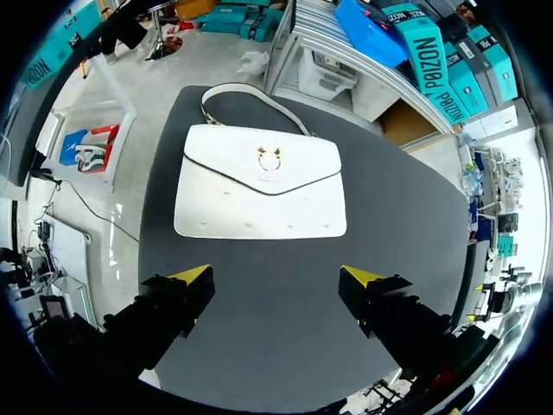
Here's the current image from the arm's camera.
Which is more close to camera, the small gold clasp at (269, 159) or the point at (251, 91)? small gold clasp at (269, 159)
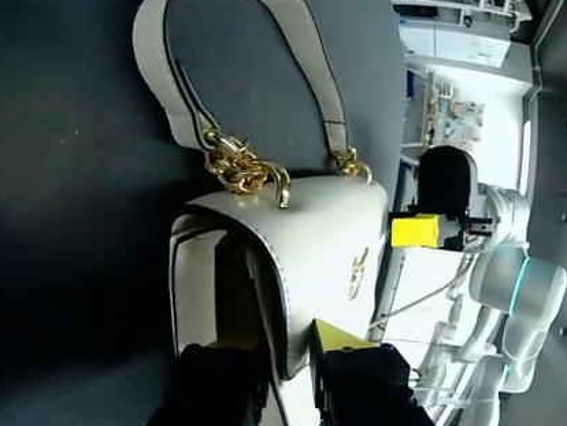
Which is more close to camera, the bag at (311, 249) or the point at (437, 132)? bag at (311, 249)
